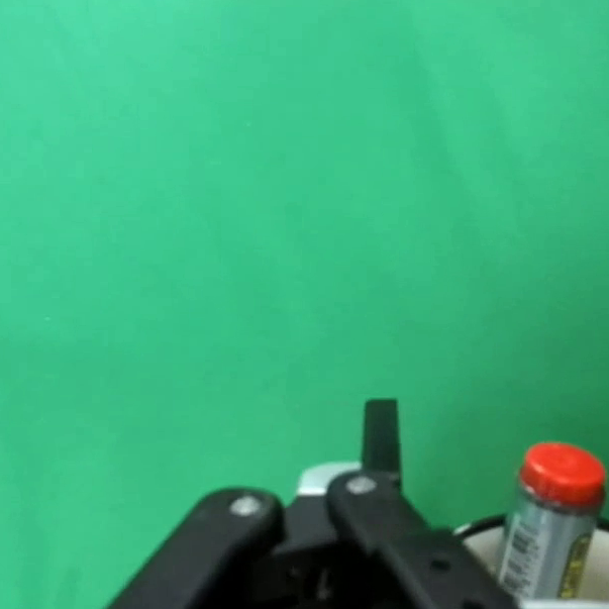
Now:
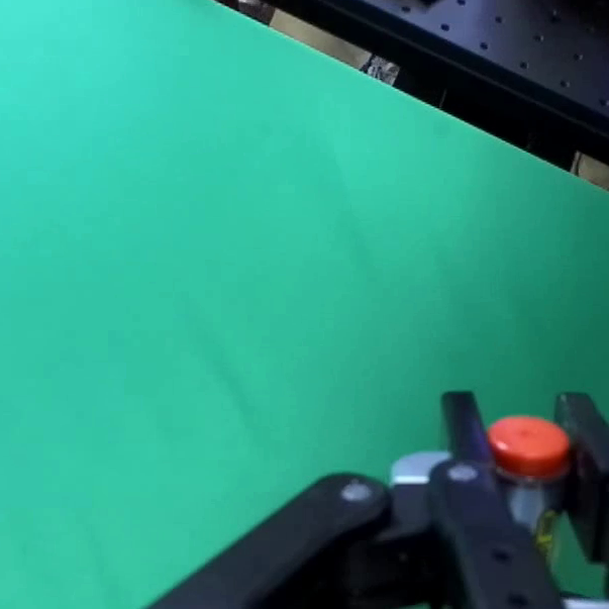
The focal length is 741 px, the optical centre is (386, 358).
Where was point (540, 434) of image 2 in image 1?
moved
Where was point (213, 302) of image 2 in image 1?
[226, 145]
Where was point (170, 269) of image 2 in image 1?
[184, 104]
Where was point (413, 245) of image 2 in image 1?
[489, 106]
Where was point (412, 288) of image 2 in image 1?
[479, 154]
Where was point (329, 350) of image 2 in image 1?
[357, 214]
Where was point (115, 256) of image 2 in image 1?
[125, 85]
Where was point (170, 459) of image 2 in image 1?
[132, 312]
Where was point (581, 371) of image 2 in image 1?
out of view
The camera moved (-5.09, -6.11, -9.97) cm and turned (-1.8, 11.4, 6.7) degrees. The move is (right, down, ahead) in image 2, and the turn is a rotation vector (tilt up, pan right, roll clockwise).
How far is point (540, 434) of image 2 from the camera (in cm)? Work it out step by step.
Same point in image 1: it moved, so can't triangulate
Estimated depth ≈ 15.5 cm
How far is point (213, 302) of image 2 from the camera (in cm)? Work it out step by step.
Same point in image 1: (226, 145)
Lens distortion: small
With the camera's turn undone = (226, 145) rotated by (1.8, -11.4, -6.7) degrees = (32, 134)
Parallax in x = 32 − 213 = -181 px
Pixels from centre = 32 − 386 = -354 px
Depth = (focal length × move right − pixels from centre × move ahead) / parallax = (741 × (-5.09) − (-354) × (-9.97)) / (-181) = (-3771.69 − 3529.38) / (-181) = -7301.07 / (-181) = 40.3 cm
